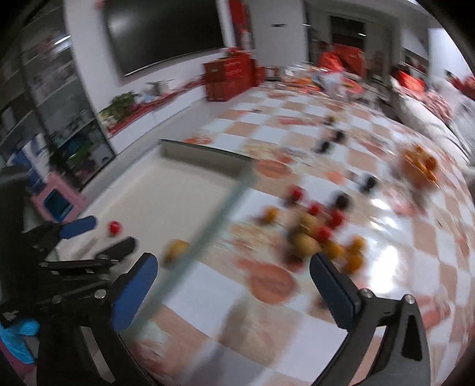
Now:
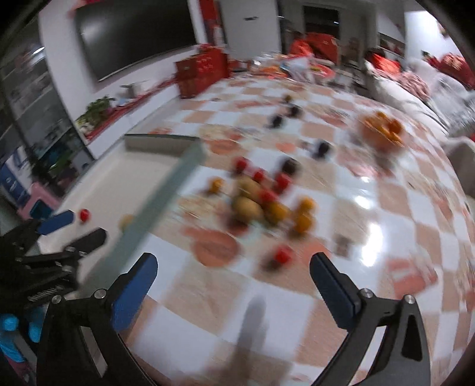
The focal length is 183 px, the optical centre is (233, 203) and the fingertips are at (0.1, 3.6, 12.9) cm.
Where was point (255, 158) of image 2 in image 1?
[308, 186]
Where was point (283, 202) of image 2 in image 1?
[338, 240]
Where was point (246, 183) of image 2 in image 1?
[306, 218]
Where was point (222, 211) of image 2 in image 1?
[278, 243]
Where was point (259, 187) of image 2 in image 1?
[316, 222]
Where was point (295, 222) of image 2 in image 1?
[347, 260]
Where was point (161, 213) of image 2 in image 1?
[210, 239]
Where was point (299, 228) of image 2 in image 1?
[351, 266]
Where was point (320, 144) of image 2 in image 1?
[368, 178]
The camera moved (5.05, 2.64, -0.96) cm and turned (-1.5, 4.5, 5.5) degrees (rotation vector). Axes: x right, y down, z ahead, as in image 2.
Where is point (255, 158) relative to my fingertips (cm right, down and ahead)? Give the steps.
In image 1: (308, 186)
Lens distortion: too large to triangulate
Depth by eye ≈ 26.0 cm
Right of the camera ≈ 3.3 cm
Down from the camera ≈ -6.6 cm
Offset = (right, down, depth) - fingertips = (3.3, -6.6, 26.0) - (0.1, 3.6, 12.9) = (3.2, -10.2, 13.1) cm
Is that point where the fingertips would close? no
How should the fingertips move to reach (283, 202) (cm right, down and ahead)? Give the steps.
In image 1: (338, 240)
Lens distortion: too large to triangulate
Depth by eye ≈ 20.4 cm
Right of the camera ≈ 5.8 cm
Down from the camera ≈ -0.1 cm
Offset = (right, down, depth) - fingertips = (5.8, -0.1, 20.4) - (0.1, 3.6, 12.9) = (5.7, -3.7, 7.5) cm
Is that point where the fingertips would close? no
